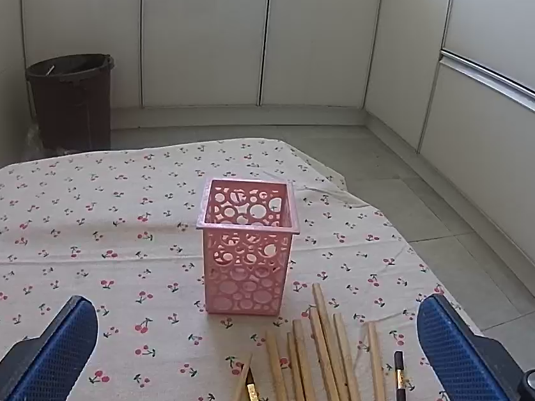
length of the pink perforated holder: 13 centimeters
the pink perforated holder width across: 7 centimeters
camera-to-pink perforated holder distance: 31 centimeters
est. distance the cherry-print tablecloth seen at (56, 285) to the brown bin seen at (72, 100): 72 centimeters
